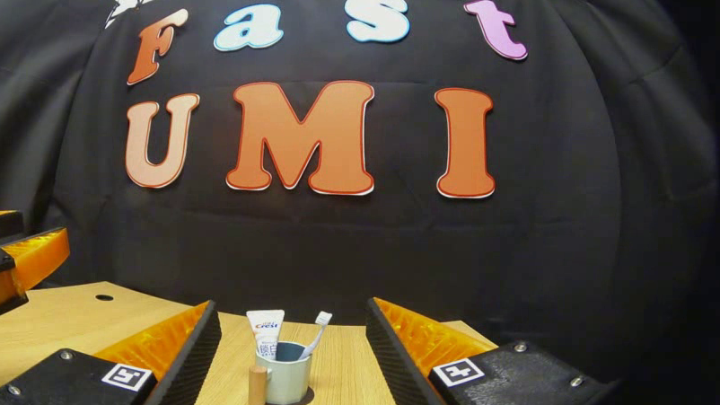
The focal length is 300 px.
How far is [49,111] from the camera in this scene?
520mm

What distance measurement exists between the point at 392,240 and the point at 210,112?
613mm

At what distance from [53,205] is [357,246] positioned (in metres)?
1.070

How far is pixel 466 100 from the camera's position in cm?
68.6

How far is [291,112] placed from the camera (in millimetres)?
668

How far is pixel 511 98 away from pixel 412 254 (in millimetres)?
555

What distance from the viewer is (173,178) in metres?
0.672

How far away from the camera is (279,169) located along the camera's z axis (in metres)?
0.664

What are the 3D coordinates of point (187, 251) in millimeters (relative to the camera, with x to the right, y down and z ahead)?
(-459, 164, 670)

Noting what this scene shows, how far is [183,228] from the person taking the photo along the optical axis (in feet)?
2.202

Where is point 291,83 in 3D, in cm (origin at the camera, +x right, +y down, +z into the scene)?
(-16.7, -35.1, 67.7)

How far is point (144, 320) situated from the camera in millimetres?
478

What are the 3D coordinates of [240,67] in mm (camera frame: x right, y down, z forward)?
(-324, -439, 685)

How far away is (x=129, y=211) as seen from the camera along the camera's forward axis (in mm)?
680

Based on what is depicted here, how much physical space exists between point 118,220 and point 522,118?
1280 mm

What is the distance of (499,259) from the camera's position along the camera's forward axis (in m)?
0.677

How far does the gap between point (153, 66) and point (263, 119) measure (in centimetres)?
54.0

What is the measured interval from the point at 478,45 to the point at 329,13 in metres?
0.475
